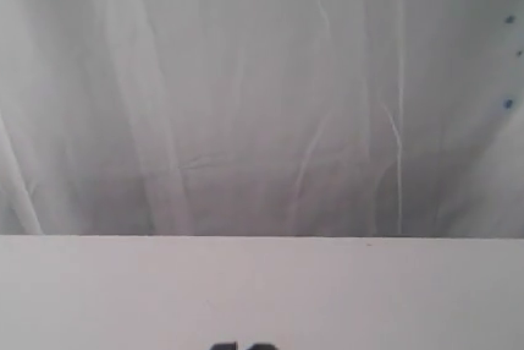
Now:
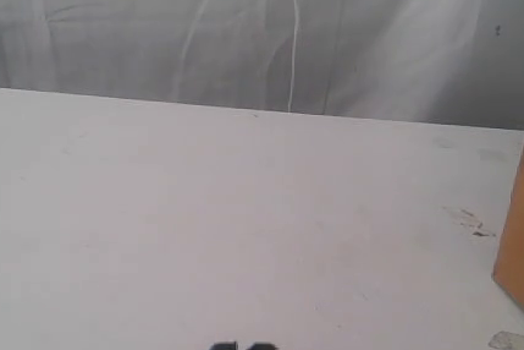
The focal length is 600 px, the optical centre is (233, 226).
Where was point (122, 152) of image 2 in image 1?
[252, 296]
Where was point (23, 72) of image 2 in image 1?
[161, 211]
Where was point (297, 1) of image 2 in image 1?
[399, 134]
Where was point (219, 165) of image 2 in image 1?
[338, 305]
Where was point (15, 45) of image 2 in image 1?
[154, 191]
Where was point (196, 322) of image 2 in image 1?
out of view
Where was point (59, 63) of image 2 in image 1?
[190, 201]
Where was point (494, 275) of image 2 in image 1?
out of view
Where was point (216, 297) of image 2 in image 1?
out of view
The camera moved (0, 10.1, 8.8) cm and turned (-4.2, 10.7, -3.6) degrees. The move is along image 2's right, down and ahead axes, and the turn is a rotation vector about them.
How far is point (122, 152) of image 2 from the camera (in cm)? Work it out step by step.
Match in image 1: (252, 296)
Lens distortion: small
Without the rotation = (252, 296) rotated by (4.2, -10.7, 3.6) degrees = (136, 250)
Shift in y = 250 - 152 = 98 px
Pixels from centre = 250 - 226 = 24 px
Depth = (focal length * move down - pixels from centre * move ahead) / shift = (600 * 10.1 - 24 * 8.8) / 98 = (6060 - 211.2) / 98 = 5848.8 / 98 = 59.7 cm
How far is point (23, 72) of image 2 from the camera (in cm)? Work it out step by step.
Match in image 1: (161, 211)
Lens distortion: small
Without the rotation = (161, 211) rotated by (4.2, -10.7, 3.6) degrees = (45, 157)
Shift in y = 157 - 72 = 85 px
Pixels from centre = 157 - 226 = -69 px
Depth = (focal length * move down - pixels from centre * move ahead) / shift = (600 * 10.1 - (-69) * 8.8) / 85 = (6060 - (-607.2)) / 85 = 6667.2 / 85 = 78.4 cm
